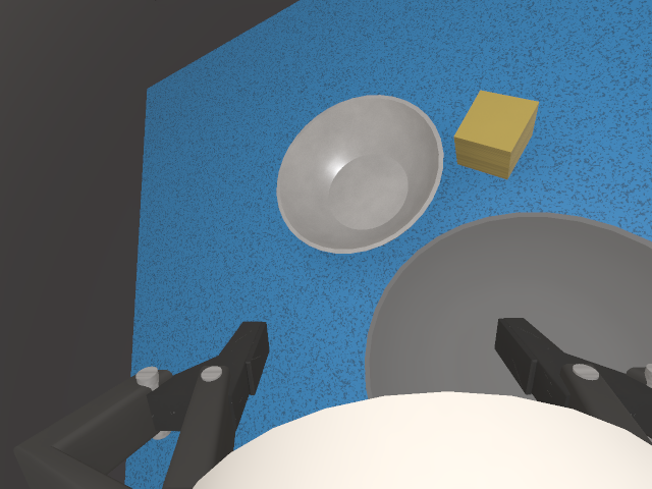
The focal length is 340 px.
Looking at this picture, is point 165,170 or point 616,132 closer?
point 616,132

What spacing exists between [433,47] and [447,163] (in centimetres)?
11.9

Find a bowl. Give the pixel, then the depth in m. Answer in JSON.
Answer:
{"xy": [510, 277], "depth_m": 0.221}

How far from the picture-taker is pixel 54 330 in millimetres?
1635

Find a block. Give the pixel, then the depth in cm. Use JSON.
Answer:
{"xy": [495, 132], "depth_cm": 22.4}

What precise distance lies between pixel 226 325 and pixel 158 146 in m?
0.260

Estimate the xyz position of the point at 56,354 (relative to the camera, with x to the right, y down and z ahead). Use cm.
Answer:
(-123.5, 50.2, 157.9)

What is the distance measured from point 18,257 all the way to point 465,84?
2.510 meters

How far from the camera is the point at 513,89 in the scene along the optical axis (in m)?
0.267

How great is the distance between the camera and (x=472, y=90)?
281 millimetres

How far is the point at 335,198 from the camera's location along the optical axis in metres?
0.298

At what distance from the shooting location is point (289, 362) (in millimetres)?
275

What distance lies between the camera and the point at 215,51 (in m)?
0.442

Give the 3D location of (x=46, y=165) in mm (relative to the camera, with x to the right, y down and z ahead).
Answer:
(-1743, -492, 2146)

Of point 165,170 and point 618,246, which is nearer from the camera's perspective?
point 618,246

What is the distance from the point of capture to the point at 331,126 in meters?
0.291

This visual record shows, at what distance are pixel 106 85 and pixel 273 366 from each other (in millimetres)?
2533

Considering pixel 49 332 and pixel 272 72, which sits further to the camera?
pixel 49 332

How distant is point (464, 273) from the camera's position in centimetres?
22.8
